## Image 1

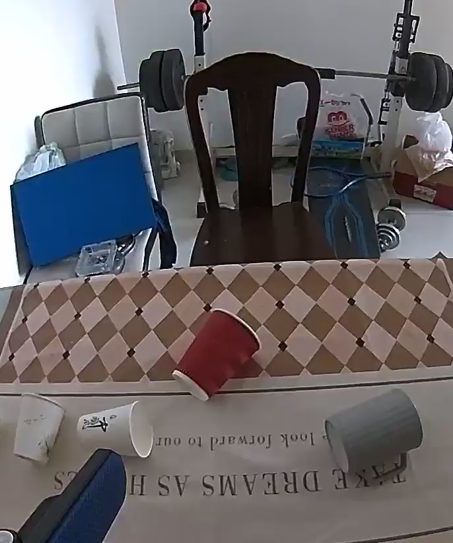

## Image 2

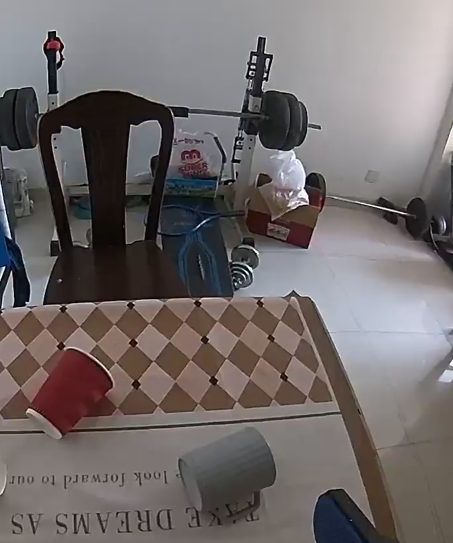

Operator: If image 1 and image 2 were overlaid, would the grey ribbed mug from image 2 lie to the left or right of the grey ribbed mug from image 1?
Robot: Left.
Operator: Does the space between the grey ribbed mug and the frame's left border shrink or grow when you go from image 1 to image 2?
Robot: Shrink.
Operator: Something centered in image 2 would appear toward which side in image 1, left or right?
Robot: Right.
